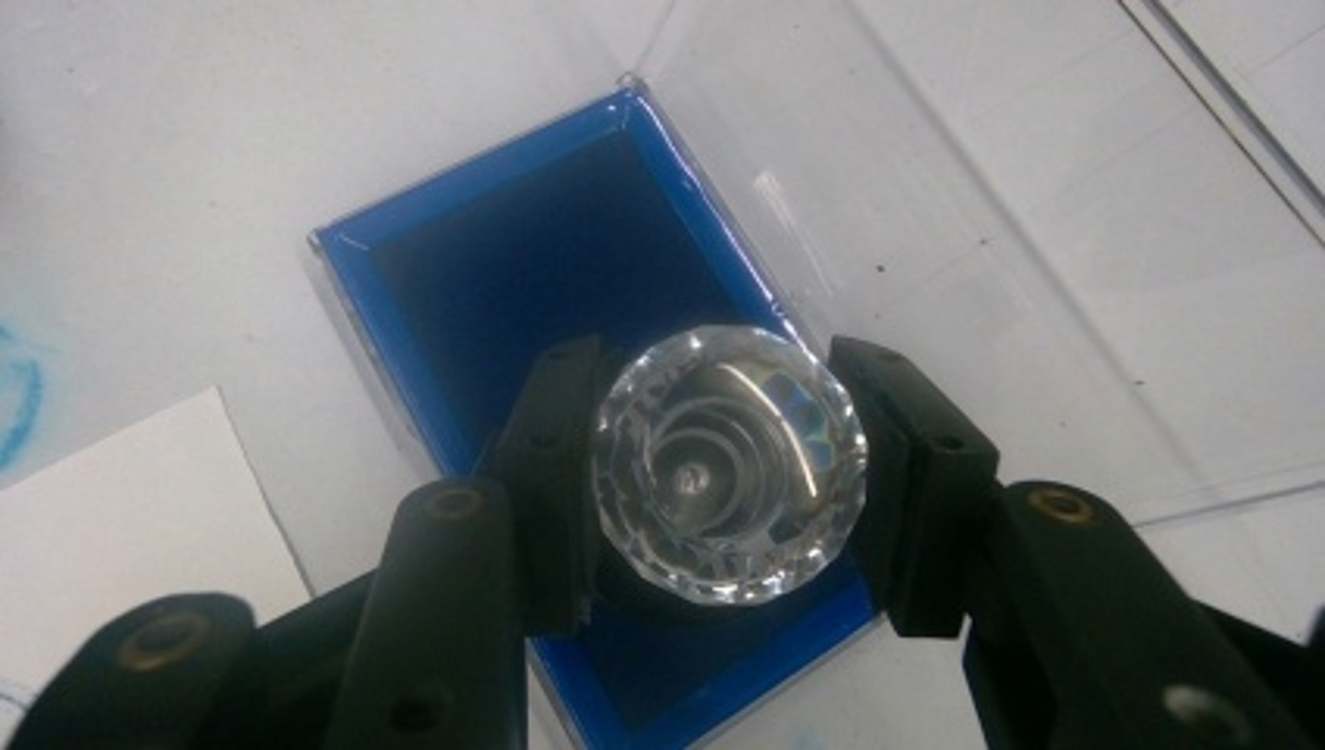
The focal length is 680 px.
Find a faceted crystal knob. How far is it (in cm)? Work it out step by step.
Pixel: (729, 439)
Edges: (728, 329), (728, 601)
Span in the image = 601 − 329 = 272 px
Real span ≈ 3.4 cm
Depth = focal length × real span ÷ span in the image = 680 × 3.4 ÷ 272 = 8.5 cm
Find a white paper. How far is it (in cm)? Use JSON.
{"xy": [135, 523], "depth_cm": 14.8}
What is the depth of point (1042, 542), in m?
0.07
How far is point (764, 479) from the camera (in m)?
0.09
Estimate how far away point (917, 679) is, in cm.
15.3
